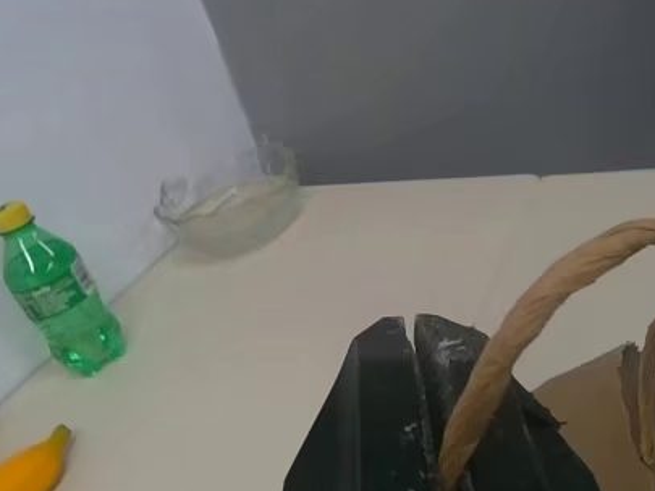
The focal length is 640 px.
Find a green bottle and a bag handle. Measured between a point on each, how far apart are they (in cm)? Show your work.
Green bottle: pixel (49, 283), depth ≈ 53.5 cm
Bag handle: pixel (578, 268), depth ≈ 6.8 cm
Difference across the image ≈ 28.6 cm
Depth difference = 53.5 − 6.8 = 46.7 cm
Total distance = √(difference across the image² + depth difference²) = √(28.6² + 46.7²) = 54.8 cm
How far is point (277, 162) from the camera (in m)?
0.87
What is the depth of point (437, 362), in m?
0.07
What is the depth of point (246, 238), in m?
0.69
